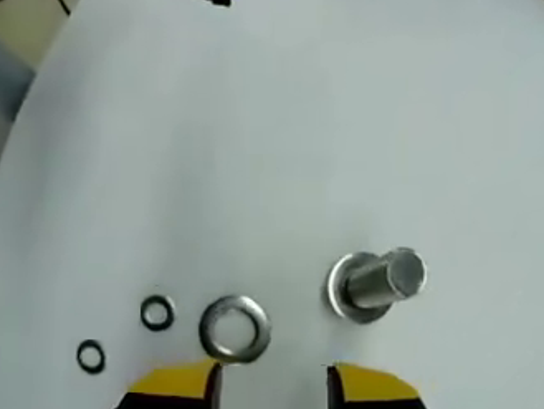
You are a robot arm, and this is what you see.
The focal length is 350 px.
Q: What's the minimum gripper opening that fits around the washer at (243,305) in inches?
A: 1.4 inches
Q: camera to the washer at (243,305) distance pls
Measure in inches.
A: 6.8 inches
